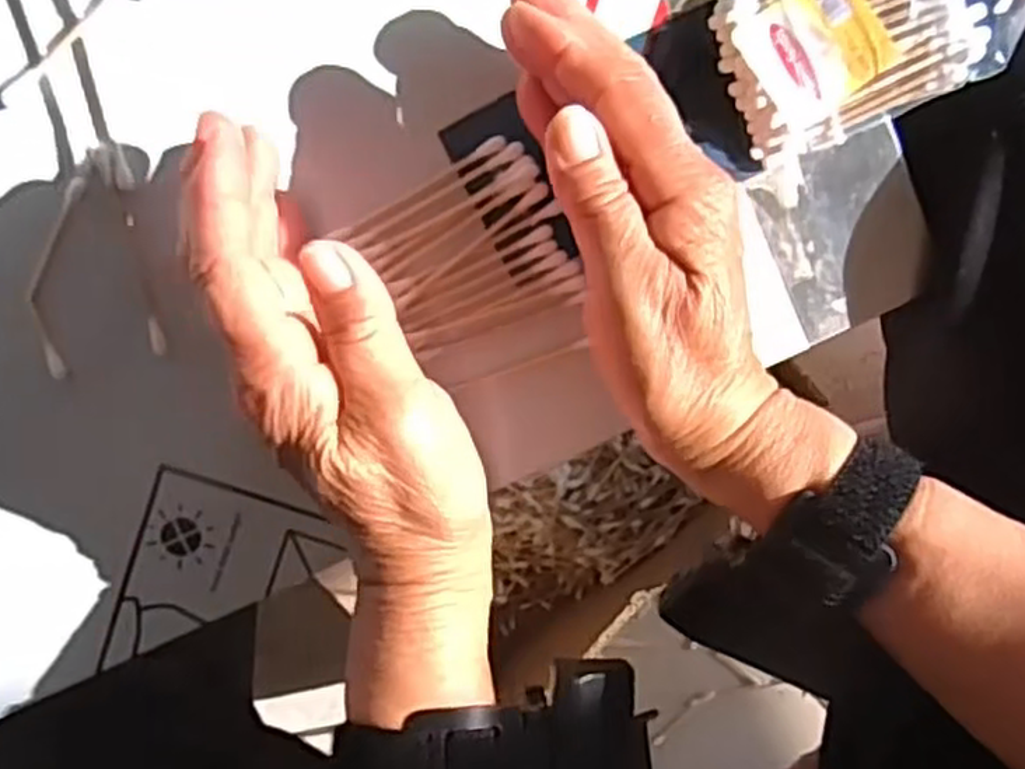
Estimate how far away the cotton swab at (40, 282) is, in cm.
32.4
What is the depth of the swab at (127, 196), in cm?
32.5
